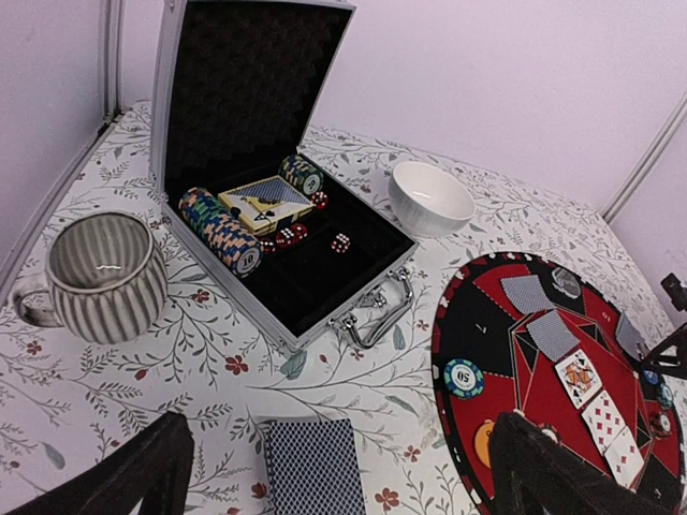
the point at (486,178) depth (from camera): 69 cm
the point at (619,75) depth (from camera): 55 cm
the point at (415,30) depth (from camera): 51 cm
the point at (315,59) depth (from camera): 37 cm
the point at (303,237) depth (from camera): 39 cm
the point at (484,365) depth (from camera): 36 cm
